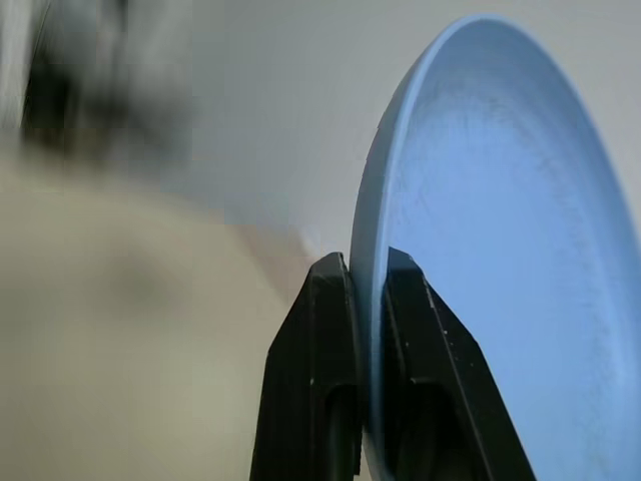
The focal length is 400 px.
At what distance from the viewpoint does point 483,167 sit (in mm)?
149

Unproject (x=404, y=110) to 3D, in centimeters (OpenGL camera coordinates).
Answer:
(1.9, 2.7, -8.3)

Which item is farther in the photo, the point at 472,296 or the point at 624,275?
the point at 624,275

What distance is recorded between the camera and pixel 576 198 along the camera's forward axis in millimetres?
188

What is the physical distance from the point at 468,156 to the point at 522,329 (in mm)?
70

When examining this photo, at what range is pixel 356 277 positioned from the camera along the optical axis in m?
0.078

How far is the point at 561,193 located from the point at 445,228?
8.8 cm

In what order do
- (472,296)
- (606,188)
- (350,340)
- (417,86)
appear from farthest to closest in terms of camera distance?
1. (606,188)
2. (472,296)
3. (417,86)
4. (350,340)

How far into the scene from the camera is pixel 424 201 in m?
0.128

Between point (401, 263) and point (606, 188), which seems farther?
point (606, 188)

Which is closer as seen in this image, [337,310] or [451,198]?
[337,310]

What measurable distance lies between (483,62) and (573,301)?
0.117m

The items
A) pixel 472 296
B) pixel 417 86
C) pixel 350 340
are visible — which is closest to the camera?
pixel 350 340

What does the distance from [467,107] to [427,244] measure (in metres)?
0.054

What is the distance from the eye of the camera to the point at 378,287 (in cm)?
7.1

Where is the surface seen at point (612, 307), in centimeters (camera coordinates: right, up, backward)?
(14.9, -3.4, -19.6)

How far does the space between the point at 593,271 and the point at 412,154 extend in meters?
0.134

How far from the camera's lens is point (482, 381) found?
0.200 ft

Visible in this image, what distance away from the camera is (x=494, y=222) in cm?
15.0

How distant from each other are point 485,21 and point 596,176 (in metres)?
0.109

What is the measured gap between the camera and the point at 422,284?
0.072m

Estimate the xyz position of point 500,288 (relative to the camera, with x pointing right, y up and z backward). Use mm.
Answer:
(69, -18, -147)

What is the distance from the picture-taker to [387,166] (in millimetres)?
77
